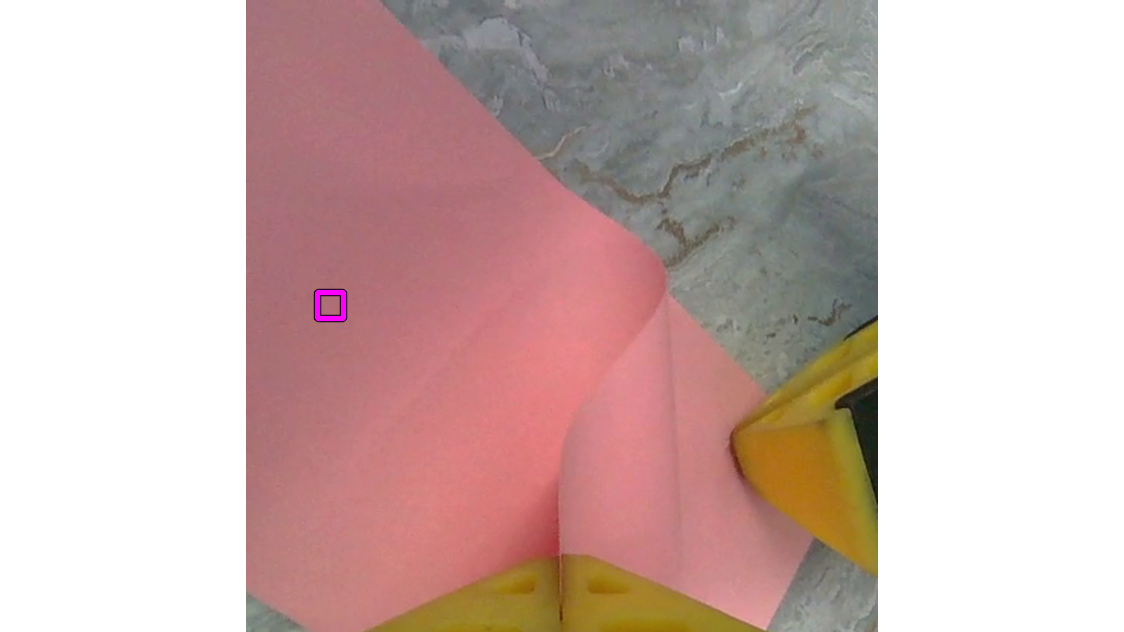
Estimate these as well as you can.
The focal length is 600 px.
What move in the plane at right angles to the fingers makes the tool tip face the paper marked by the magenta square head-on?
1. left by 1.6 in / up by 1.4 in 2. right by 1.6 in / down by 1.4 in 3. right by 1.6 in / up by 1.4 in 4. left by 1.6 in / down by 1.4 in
1
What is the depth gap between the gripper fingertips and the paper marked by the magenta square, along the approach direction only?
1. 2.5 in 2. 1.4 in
2
